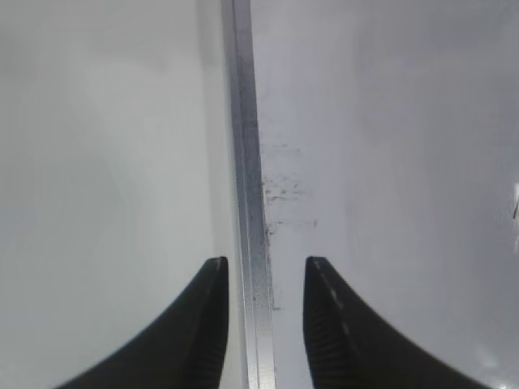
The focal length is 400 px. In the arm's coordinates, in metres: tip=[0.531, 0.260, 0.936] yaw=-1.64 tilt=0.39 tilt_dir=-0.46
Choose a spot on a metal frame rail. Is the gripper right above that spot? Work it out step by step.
Metal frame rail: pixel (247, 203)
Where the gripper would land: (231, 232)
Error right in the picture ≈ 0.011 m
Error up in the picture ≈ 0.019 m
Picture right, in the arm's axes = (cos(yaw), sin(yaw)) = (cos(-1.64), sin(-1.64)) = (-0.069, -0.998)
Picture up, in the arm's axes = (-sin(yaw), cos(yaw)) = (0.998, -0.069)
Move = error right × picture right + error up × picture up = 0.011 × (-0.069, -0.998) + 0.019 × (0.998, -0.069) = (0.018, -0.012) m
Goal = tip + move = (0.531, 0.260) + (0.018, -0.012) = (0.549, 0.248) m
Distance to move = √(0.018² + (-0.012)²) = 0.022 m
Lined up (within 0.02 m)? 0.022 ≥ 0.02, so no
